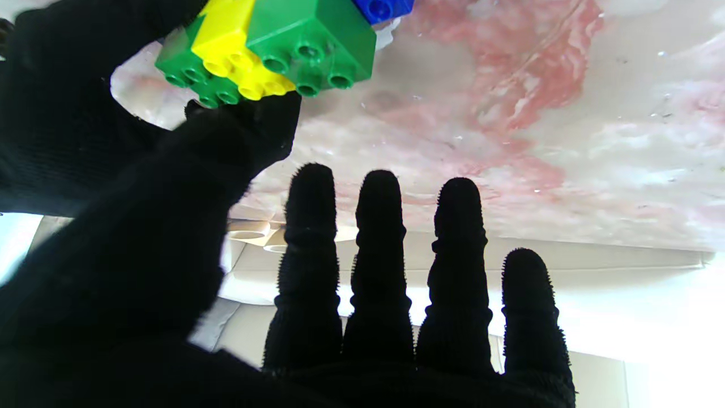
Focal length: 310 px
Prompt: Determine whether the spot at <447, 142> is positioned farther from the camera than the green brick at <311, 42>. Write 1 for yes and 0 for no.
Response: 1

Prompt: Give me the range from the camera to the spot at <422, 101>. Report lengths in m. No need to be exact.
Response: Maybe 0.19m.

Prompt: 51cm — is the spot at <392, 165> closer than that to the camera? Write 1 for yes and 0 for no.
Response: 1

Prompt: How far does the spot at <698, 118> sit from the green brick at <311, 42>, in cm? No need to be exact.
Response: Straight line: 19cm.

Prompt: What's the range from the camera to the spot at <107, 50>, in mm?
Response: It's 120mm away.

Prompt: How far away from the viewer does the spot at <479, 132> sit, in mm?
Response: 205mm from the camera.

